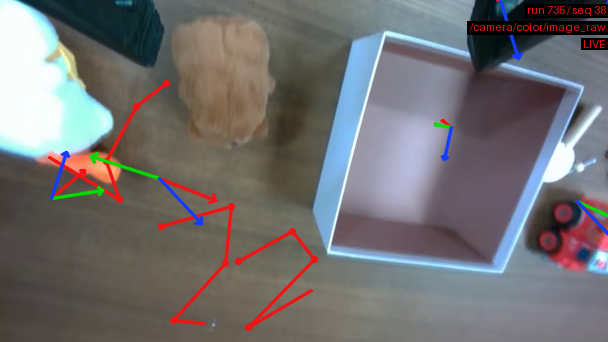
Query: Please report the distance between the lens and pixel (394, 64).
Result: 32.9cm
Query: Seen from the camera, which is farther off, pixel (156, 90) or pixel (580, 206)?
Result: pixel (580, 206)
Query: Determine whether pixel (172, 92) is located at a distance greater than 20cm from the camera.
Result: yes
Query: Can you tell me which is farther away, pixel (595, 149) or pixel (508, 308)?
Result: pixel (508, 308)
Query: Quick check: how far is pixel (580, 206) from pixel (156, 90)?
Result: 50.9cm
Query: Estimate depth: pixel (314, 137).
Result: 34.5cm
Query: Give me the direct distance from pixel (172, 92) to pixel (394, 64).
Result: 22.7cm
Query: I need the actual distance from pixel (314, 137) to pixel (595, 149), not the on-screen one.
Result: 36.3cm
